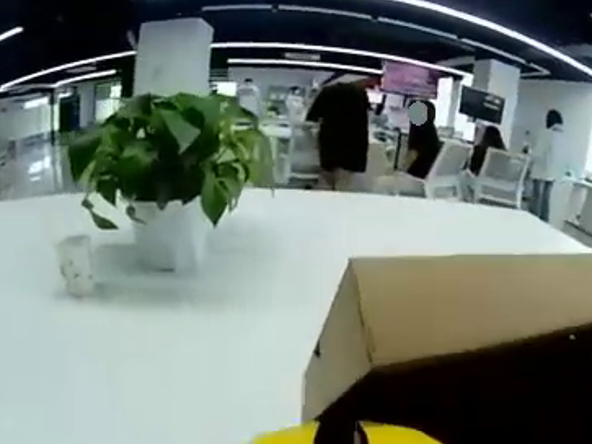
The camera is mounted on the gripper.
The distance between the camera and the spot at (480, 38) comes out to 4.79 metres.
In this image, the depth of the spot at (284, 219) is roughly 0.85 metres.
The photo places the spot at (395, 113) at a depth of 3.53 metres.
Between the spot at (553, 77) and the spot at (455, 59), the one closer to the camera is the spot at (553, 77).
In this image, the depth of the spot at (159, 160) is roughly 0.46 metres.
